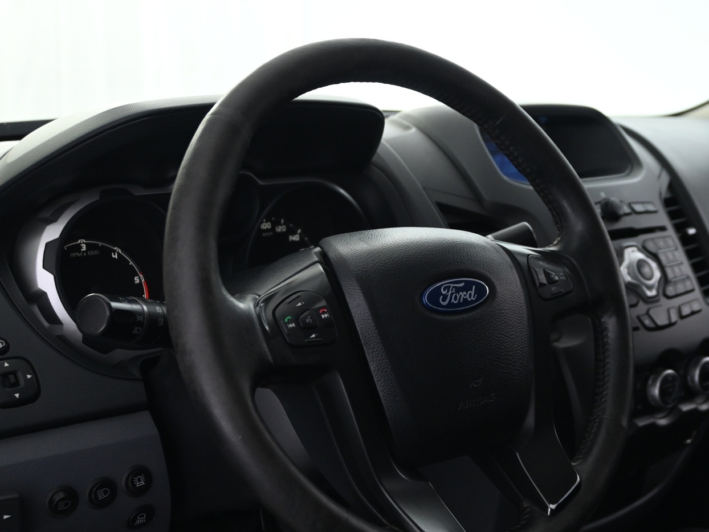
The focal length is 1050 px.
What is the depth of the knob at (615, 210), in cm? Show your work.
Edge pixels: (600, 210), (631, 210)
Real size ≈ 3.1 cm
Size in the image = 631 − 600 = 31 px
Distance from the camera = focal length × real size ÷ size in the image = 1050 × 3.1 ÷ 31 = 105.0 cm
